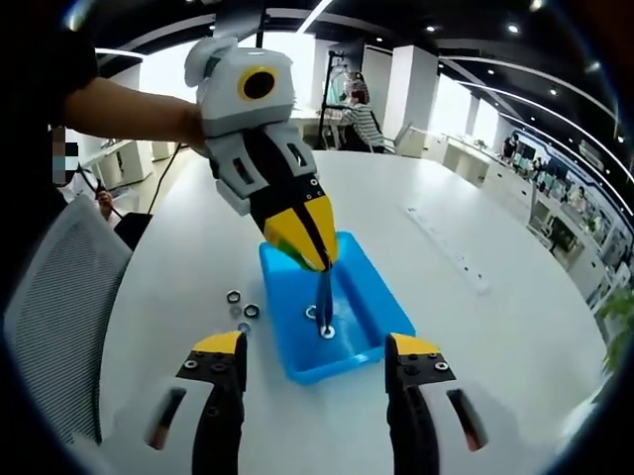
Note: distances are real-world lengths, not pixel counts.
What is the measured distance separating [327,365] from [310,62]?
14.118 feet

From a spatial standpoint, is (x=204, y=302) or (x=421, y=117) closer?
(x=204, y=302)

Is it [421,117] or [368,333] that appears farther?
[421,117]

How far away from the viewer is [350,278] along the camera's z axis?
0.903 feet

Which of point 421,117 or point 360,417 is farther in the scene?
point 421,117

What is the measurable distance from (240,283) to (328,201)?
0.587ft

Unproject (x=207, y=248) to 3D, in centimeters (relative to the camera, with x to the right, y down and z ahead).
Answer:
(-17.9, 1.1, 30.5)

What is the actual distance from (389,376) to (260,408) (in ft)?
0.479

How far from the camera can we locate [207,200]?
1.393 feet

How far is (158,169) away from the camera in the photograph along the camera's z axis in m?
2.621

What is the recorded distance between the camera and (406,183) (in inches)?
23.91

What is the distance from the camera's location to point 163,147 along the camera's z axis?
112.33 inches

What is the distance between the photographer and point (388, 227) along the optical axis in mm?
398

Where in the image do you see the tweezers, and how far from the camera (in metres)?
(324, 296), 0.162 metres

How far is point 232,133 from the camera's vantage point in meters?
0.138

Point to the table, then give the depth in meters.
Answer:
[242,308], 0.233 meters

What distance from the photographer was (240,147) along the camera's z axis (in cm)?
14.0

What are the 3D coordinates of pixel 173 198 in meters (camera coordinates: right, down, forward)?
(-0.364, -0.110, 0.428)

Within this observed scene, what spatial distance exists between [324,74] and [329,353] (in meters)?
4.226

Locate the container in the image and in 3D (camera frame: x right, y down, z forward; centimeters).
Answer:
(301, 346), at (-1.8, 11.1, 20.1)
